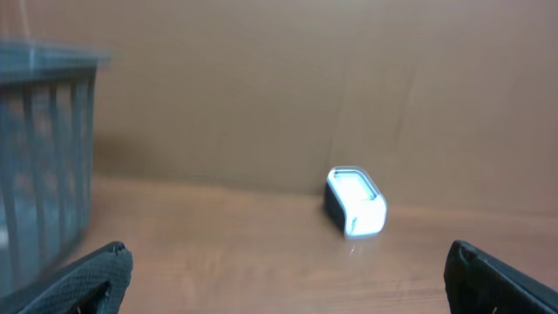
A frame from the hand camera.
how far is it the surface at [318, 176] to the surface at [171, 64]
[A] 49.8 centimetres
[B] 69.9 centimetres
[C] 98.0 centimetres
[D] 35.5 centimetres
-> D
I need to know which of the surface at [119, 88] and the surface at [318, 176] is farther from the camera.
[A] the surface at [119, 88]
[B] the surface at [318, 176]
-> B
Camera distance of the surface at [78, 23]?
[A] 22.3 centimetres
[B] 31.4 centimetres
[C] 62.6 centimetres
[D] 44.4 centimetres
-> D
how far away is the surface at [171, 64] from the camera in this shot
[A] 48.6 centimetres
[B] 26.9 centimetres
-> A
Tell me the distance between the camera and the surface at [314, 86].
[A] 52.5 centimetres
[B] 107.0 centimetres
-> A
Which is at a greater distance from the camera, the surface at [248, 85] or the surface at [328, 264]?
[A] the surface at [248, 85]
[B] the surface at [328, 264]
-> A
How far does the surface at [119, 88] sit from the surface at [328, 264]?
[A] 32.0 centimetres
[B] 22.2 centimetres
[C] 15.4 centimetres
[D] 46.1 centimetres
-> D
